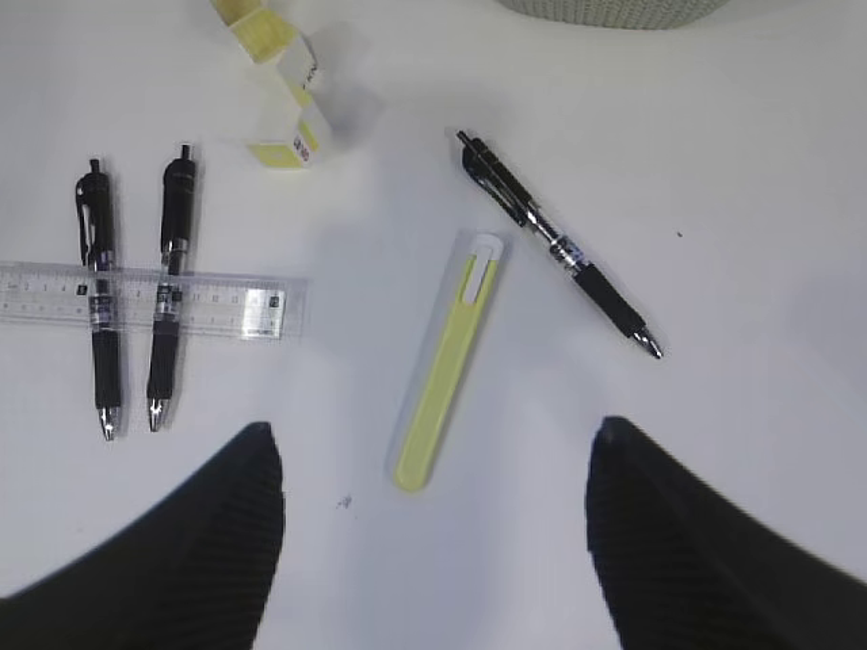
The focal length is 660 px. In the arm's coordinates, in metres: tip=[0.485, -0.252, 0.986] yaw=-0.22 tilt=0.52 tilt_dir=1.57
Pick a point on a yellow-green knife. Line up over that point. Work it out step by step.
Yellow-green knife: pixel (447, 358)
Spot straight below the gripper: (474, 384)
Error right in the image ≈ -0.012 m
Error up in the image ≈ 0.012 m
Image right, in the arm's axes = (cos(yaw), sin(yaw)) = (cos(-0.22), sin(-0.22)) = (0.976, -0.218)
Image up, in the arm's axes = (-sin(yaw), cos(yaw)) = (0.218, 0.976)
Move = error right × image right + error up × image up = -0.012 × (0.976, -0.218) + 0.012 × (0.218, 0.976) = (-0.009, 0.014) m
Goal = tip + move = (0.485, -0.252) + (-0.009, 0.014) = (0.476, -0.238) m
Length of the move = √((-0.009)² + 0.014²) = 0.017 m
Lined up to begin with (within 0.02 m)? 0.017 < 0.02, so yes
